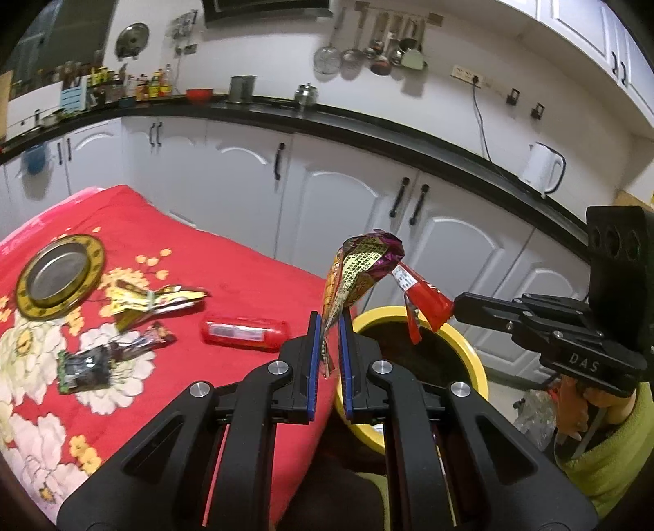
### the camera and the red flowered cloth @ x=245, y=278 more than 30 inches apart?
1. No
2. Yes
1. No

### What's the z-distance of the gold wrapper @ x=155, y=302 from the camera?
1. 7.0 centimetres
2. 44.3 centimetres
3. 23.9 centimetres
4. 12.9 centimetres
3. 23.9 centimetres

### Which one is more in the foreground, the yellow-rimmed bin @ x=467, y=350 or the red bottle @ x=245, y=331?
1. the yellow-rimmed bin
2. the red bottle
2. the red bottle

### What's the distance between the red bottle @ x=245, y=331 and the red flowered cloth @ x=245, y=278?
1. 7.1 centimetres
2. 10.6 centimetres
2. 10.6 centimetres

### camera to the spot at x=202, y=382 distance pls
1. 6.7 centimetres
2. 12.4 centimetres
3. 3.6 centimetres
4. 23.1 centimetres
1. 6.7 centimetres

